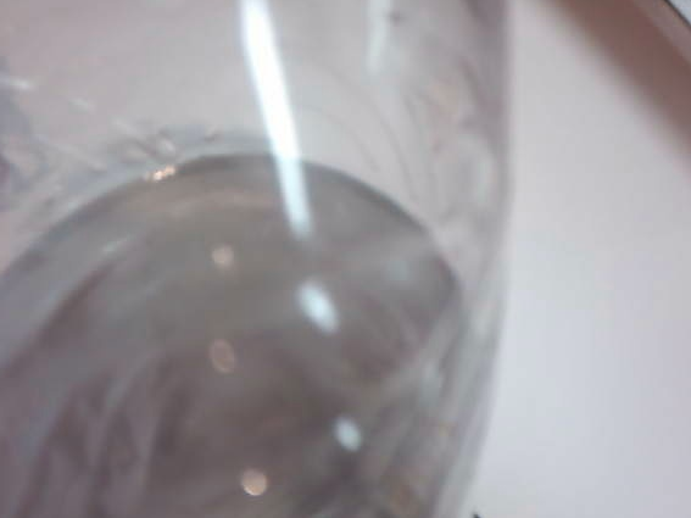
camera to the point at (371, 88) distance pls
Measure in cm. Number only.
34.5
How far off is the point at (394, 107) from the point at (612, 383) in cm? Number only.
21.9
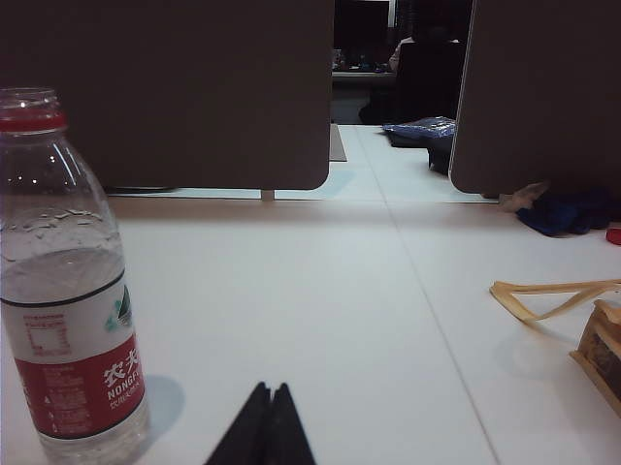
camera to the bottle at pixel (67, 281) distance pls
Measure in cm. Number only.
22.5
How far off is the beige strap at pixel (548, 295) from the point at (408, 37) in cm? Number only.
335.9
